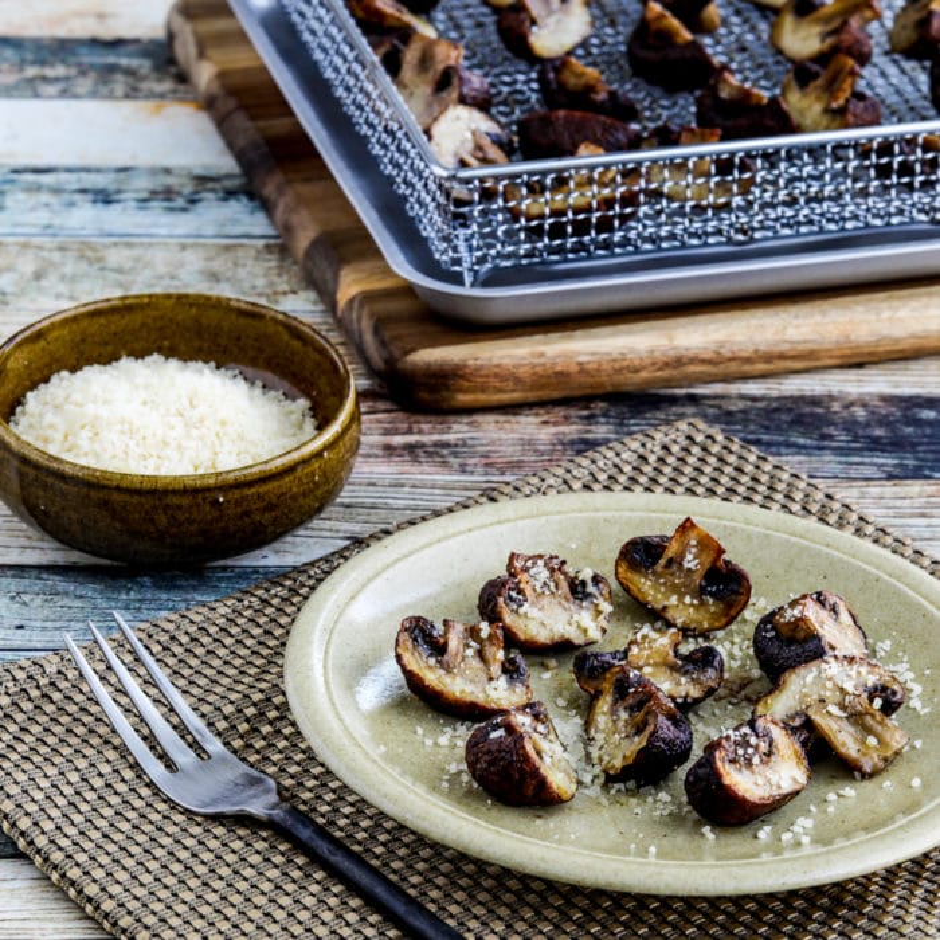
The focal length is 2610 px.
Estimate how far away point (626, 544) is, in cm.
65.2
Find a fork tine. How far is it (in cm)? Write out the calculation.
Position in the image: (118, 717)
Endpoints: (65, 635), (163, 784)
Span in the image = sqrt((163 - 65)**2 + (784 - 635)**2) = 178 px
Physical span ~ 4.2 cm
Depth = focal length * physical span / span in the image = 2610 * 4.2 / 178 = 61.6 cm
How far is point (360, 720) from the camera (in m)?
0.598
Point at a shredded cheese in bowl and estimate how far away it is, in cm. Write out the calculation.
Position in the image: (160, 418)
Endpoints: (12, 415), (316, 426)
Span in the image = sqrt((316 - 12)**2 + (426 - 415)**2) = 304 px
Physical span ~ 8.2 cm
Depth = focal length * physical span / span in the image = 2610 * 8.2 / 304 = 70.4 cm
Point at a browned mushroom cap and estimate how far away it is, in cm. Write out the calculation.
Position in the image: (842, 708)
Endpoints: (779, 678), (907, 739)
Span in the image = sqrt((907 - 779)**2 + (739 - 678)**2) = 142 px
Physical span ~ 3.2 cm
Depth = focal length * physical span / span in the image = 2610 * 3.2 / 142 = 58.8 cm
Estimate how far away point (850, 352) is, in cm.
82.1
